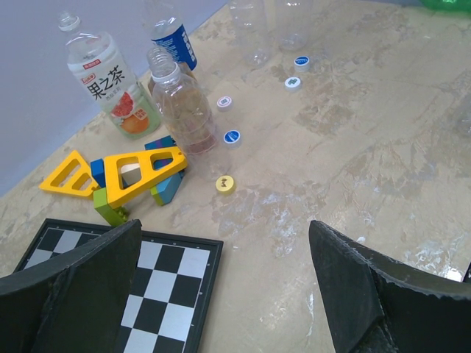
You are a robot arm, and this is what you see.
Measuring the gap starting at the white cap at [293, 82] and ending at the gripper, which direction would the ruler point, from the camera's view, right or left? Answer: Left
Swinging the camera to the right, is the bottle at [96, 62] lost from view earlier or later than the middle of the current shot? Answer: Earlier
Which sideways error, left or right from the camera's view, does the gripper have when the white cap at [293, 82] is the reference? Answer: Left
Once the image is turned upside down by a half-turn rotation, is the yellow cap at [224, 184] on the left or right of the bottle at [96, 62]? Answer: Left
